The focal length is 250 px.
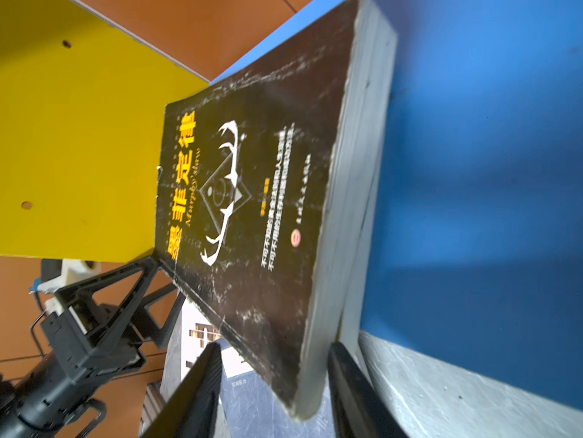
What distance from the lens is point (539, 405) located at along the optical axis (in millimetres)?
182

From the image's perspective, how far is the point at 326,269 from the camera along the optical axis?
3.76 inches

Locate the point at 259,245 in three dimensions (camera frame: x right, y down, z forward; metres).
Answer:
(-0.016, 0.012, 0.119)

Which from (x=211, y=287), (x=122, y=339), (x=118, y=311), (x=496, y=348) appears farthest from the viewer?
(x=122, y=339)

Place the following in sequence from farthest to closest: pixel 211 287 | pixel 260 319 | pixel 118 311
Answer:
pixel 118 311 > pixel 211 287 > pixel 260 319

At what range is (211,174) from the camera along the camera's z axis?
16.2 centimetres

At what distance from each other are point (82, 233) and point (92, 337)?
80mm

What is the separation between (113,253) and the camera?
21.7 cm

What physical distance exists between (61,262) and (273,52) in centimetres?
30.1

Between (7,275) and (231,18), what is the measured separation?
0.599 metres

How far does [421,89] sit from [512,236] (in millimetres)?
69

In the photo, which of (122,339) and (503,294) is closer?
(503,294)

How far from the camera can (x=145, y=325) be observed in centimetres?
29.0

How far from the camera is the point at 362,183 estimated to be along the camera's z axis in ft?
0.346

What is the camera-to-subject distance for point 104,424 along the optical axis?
1.822 feet

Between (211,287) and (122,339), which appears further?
(122,339)

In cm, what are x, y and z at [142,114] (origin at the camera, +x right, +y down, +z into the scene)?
(-14.7, -9.6, 23.2)

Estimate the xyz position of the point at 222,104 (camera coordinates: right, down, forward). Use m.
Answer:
(-0.046, -0.071, 0.161)

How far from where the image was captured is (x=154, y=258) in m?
0.231

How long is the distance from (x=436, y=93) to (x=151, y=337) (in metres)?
0.344

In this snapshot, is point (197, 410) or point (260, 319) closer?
point (197, 410)

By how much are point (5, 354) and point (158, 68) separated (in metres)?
0.573

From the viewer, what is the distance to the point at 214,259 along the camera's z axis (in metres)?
0.149
